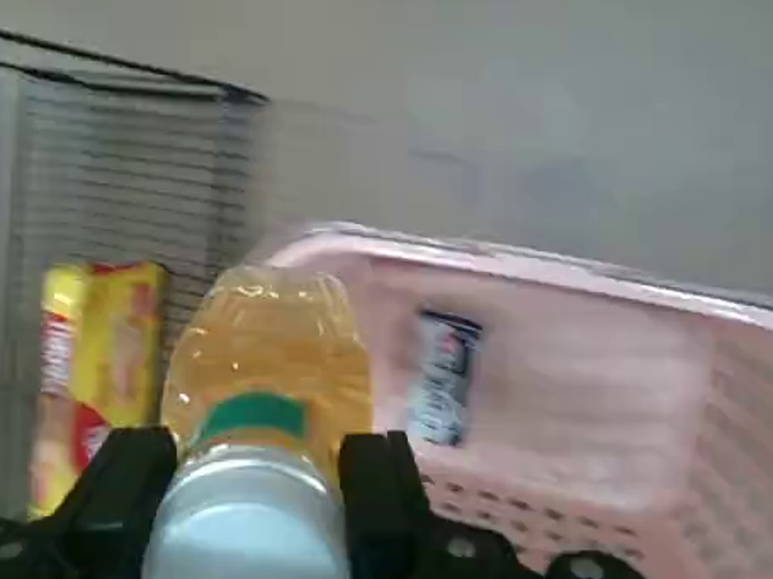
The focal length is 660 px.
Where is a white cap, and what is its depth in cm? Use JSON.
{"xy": [243, 574], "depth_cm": 11.0}
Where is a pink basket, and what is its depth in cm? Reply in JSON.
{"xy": [656, 427], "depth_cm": 43.0}
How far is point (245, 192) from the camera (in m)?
0.517
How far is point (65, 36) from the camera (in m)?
0.560
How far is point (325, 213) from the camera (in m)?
0.497
